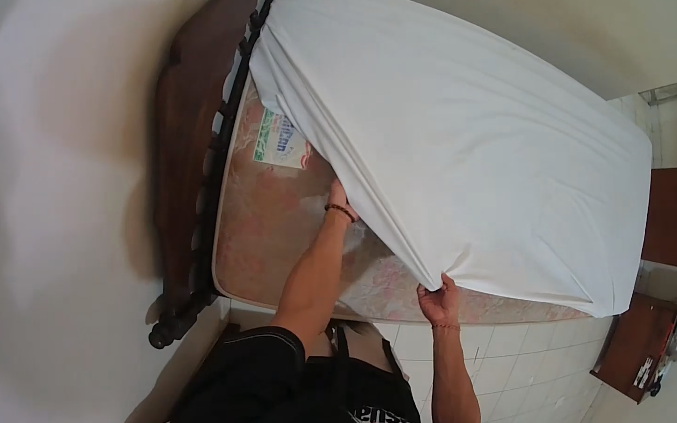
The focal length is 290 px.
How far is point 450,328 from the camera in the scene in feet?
1.615

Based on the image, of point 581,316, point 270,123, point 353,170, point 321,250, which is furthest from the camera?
point 581,316

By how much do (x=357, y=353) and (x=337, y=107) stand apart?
551 millimetres

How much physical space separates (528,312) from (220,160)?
1108mm

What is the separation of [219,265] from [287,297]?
405 millimetres

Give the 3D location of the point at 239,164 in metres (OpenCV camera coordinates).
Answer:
(-0.259, -0.122, 0.715)

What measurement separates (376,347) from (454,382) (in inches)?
10.01

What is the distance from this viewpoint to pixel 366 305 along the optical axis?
0.757 metres

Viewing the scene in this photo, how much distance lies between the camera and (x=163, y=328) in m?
0.498

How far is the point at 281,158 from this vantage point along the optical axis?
0.721m

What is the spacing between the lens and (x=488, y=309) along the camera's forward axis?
80.8 centimetres

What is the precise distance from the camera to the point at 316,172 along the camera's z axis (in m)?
0.740

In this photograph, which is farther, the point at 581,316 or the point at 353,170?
the point at 581,316

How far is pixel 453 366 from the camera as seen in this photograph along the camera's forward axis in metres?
0.434

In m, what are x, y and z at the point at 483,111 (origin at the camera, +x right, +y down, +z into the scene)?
(0.402, -0.282, 0.697)

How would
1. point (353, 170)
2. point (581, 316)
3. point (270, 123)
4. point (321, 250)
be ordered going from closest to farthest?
point (321, 250) → point (353, 170) → point (270, 123) → point (581, 316)

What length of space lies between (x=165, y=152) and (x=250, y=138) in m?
0.313

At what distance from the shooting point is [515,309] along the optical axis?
0.808 m

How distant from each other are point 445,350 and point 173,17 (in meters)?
0.760

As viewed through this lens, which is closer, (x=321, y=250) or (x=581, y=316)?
(x=321, y=250)

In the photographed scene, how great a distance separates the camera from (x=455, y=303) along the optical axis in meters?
0.527

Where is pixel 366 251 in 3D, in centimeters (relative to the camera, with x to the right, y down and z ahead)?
(7.3, 10.7, 75.8)
